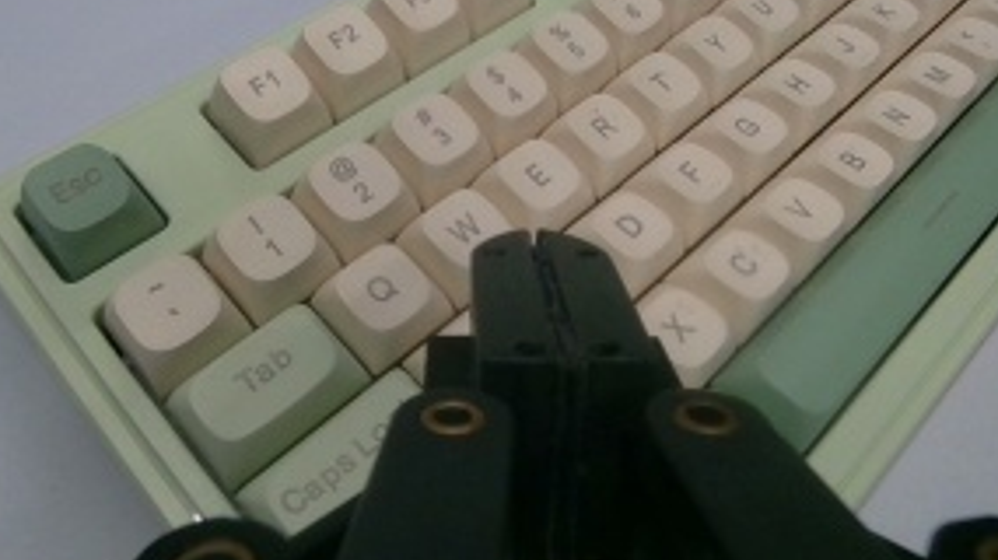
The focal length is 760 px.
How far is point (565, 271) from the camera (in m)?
0.088
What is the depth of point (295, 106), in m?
0.139
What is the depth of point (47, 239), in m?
0.125
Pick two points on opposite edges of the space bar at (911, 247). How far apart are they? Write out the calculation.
Physical size ~ 1.7 cm
Edges: (877, 215), (946, 279)
Size in pixels = sqrt((946 - 877)**2 + (279 - 215)**2) = 94 px
